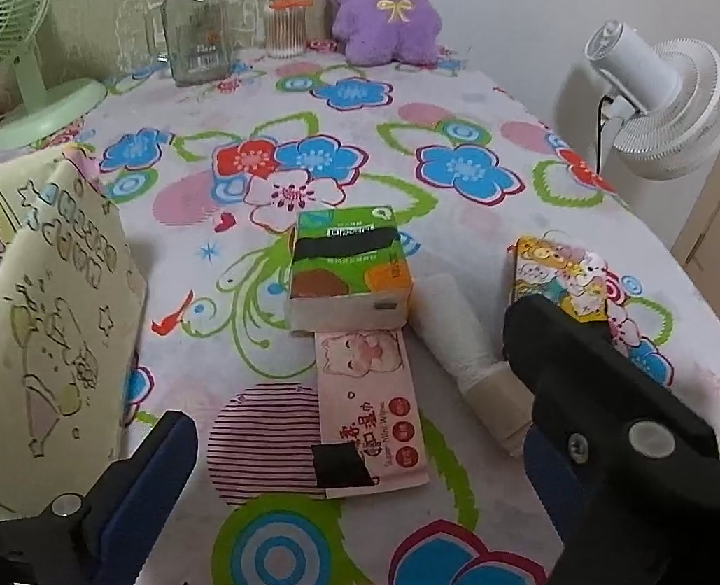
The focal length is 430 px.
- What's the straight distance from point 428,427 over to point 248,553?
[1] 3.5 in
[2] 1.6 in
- 1
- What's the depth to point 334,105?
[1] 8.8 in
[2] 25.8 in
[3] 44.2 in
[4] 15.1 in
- 4
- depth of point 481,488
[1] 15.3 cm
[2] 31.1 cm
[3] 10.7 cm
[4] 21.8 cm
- 1
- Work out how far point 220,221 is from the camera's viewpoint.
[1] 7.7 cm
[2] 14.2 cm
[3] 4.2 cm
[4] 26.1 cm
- 4
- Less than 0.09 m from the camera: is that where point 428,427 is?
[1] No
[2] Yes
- 1
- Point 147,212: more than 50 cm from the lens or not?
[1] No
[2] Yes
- 1
